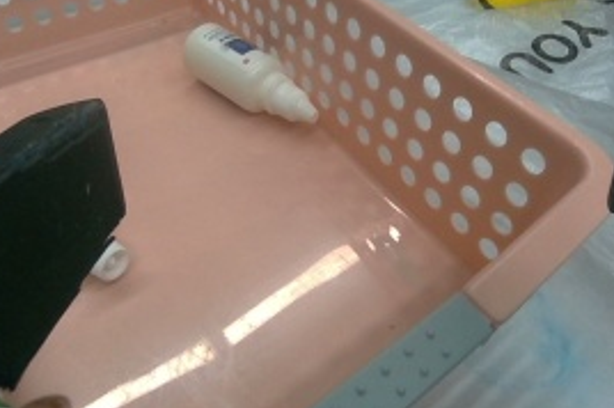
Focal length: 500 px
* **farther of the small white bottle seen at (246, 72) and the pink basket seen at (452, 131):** The small white bottle.
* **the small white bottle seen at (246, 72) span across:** 2.9 cm.
